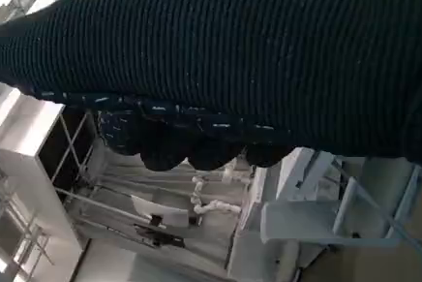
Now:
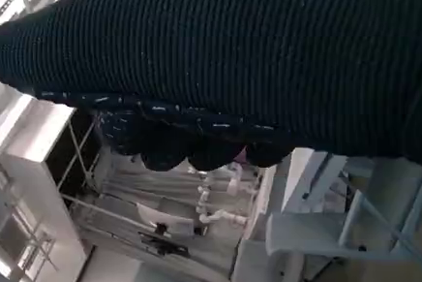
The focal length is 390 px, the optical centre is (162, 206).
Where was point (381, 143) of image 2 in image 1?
on the gripper
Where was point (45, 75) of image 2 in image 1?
on the gripper
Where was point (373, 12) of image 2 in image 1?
on the gripper
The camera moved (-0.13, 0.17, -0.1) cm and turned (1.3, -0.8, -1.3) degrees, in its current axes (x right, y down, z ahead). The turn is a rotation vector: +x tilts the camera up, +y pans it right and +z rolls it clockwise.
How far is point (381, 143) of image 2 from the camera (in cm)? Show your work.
Same point in image 1: it moves with the camera, so can't triangulate
Depth ≈ 6.7 cm
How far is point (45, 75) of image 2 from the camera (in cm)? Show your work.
Same point in image 1: it moves with the camera, so can't triangulate
Depth ≈ 8.6 cm
